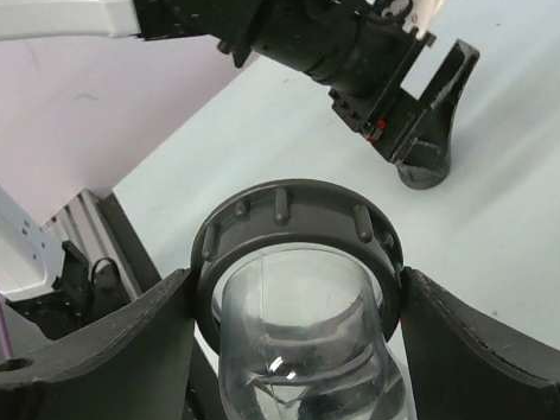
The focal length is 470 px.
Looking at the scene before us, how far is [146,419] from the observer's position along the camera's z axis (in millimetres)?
97

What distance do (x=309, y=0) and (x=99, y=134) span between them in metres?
0.581

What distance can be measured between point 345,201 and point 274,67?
2.221 feet

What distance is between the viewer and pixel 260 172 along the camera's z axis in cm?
65.2

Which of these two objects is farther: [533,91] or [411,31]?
[533,91]

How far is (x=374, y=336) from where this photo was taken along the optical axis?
129 mm

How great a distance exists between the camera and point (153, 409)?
10.1cm

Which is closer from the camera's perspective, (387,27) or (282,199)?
(282,199)

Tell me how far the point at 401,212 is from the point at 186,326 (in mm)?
413

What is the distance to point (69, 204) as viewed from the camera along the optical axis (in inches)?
32.55

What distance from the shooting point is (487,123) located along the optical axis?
519 millimetres

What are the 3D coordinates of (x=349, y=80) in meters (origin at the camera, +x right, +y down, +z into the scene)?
(0.053, -0.099, 0.355)

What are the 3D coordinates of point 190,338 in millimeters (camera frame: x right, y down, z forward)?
(-26, 37, 134)

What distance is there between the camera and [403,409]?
0.441 feet

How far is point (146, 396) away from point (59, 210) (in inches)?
32.14

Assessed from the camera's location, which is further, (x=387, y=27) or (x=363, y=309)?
(x=387, y=27)

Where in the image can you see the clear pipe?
[310,401]

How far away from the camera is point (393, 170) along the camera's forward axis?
548 millimetres
